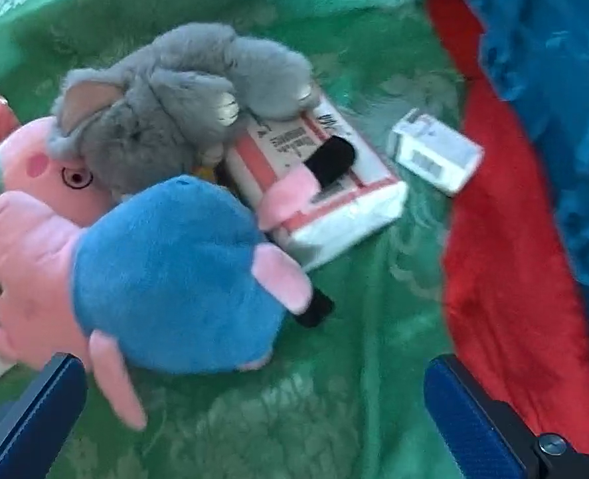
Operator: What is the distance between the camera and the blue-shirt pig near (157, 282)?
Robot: The blue-shirt pig near (157, 282) sits about 17.4 centimetres away.
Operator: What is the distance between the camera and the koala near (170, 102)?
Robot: The koala near (170, 102) sits about 21.1 centimetres away.
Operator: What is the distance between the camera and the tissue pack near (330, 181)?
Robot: The tissue pack near (330, 181) sits about 22.2 centimetres away.
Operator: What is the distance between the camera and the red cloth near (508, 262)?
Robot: The red cloth near (508, 262) sits about 24.5 centimetres away.
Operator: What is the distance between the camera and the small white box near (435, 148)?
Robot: The small white box near (435, 148) sits about 26.6 centimetres away.
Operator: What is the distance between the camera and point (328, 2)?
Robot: Point (328, 2) sits about 38.4 centimetres away.
